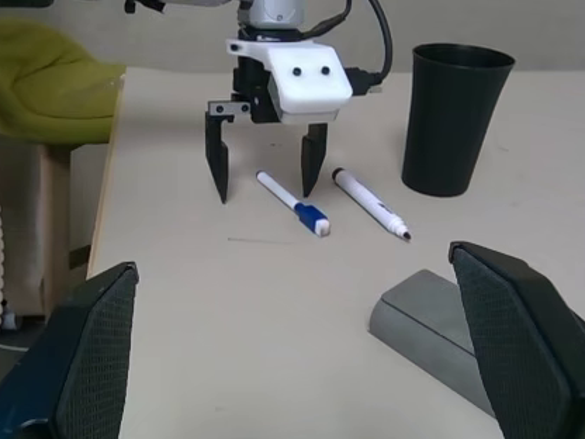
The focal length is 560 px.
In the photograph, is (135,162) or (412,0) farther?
(412,0)

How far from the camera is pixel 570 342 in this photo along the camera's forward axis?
90mm

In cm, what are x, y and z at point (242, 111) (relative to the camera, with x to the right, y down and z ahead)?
(-4.0, -8.5, 43.9)

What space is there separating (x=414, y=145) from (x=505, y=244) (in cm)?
11.8

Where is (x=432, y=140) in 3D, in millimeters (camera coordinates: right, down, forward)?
(119, -67, 484)

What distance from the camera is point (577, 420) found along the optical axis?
0.082 meters

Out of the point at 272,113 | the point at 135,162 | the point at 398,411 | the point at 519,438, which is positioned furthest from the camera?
the point at 135,162

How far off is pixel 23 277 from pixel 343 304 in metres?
1.072

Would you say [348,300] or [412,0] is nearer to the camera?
[348,300]

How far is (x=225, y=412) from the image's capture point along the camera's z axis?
0.922 feet

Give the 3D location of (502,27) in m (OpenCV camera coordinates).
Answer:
(0.441, -0.404, 1.210)

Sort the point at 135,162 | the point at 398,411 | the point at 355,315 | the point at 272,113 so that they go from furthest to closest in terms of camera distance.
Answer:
1. the point at 135,162
2. the point at 272,113
3. the point at 355,315
4. the point at 398,411

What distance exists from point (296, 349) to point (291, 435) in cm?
6.2

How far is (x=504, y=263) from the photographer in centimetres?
11.3

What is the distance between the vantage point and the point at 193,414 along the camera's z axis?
10.96 inches

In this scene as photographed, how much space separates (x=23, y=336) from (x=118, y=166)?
1069 mm

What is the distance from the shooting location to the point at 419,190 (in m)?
0.514

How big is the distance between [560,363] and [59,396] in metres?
0.076

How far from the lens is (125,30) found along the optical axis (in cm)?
120.4

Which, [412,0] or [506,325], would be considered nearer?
[506,325]

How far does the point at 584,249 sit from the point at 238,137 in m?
0.346

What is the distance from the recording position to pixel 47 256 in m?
1.091

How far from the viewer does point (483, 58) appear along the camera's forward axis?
48.7cm
